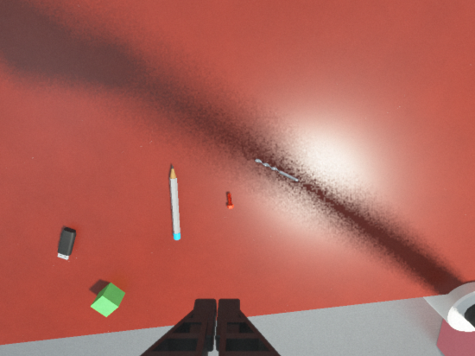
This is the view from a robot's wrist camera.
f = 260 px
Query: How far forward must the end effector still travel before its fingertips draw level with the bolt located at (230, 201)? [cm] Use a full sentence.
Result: Moving straight along its axis, the tool tip reaches the level of the bolt located at (230, 201) after 23.4 cm.
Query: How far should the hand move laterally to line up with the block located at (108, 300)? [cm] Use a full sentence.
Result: The off-center distance of the block located at (108, 300) from the gripper centerline is 18.0 cm to the left.
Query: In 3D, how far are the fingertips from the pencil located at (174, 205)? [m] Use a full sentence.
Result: The distance separating the pencil located at (174, 205) from the fingertips is 0.244 m.
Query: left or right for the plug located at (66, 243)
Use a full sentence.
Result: Relative to the gripper, the plug located at (66, 243) is on the left.
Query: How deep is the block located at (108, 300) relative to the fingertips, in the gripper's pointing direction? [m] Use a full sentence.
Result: The block located at (108, 300) lies ahead of the gripper tips, along the gripper axis, by 0.204 m.
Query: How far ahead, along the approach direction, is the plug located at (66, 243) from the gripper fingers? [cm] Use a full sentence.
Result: Along the tool axis, the plug located at (66, 243) sits beyond the tool tip by 22.0 cm.
